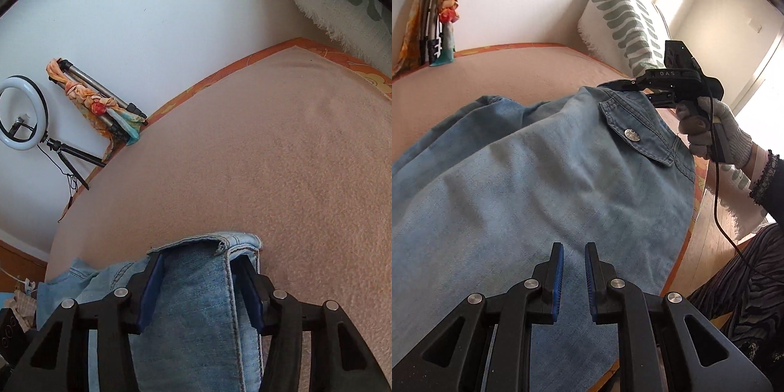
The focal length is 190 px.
What depth would a depth sensor at the camera report for the metal button at pixel (631, 134)?
Around 23.1 cm

the depth at the point at (442, 304)?
Around 8.6 cm

What's the depth to the point at (447, 93)?
Around 18.5 cm

Distance, the point at (530, 220) to the point at (459, 85)?
Around 26.1 cm

Please tell me the depth of the point at (696, 69) as seen from the camera.
Around 17.7 cm

Tell me the distance from the viewpoint to the point at (459, 85).
Around 20.5 cm

Tell me how far into the scene the point at (530, 220) sits, measured from the camera.
Around 14.6 cm

What distance is the point at (472, 240) from the camera at?
Around 12.0 cm

